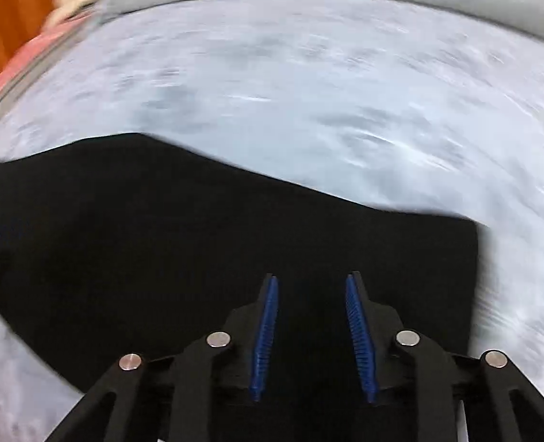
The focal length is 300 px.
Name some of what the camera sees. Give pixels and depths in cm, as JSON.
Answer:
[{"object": "pants", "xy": [223, 251], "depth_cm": 18.5}]

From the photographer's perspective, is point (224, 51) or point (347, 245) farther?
point (224, 51)

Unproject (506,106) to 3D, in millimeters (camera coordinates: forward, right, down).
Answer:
(258, 282, -140)

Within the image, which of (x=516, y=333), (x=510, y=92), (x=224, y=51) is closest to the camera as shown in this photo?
(x=516, y=333)

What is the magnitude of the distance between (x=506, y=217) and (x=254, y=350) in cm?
22.1

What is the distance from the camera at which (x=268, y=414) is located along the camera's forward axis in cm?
13.0

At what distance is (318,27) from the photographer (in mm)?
420

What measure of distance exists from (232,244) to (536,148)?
0.32 m

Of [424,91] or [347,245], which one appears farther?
[424,91]

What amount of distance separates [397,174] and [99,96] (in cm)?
45.7

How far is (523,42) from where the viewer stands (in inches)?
15.09

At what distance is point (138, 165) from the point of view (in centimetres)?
23.2

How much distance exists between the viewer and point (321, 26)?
1.383 feet

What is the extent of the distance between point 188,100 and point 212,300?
0.26m

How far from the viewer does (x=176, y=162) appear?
22.9cm

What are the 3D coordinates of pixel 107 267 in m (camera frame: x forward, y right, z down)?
(0.190, -0.120, 0.034)

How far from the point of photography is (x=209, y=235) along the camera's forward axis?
0.19 m

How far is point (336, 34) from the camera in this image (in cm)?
39.5
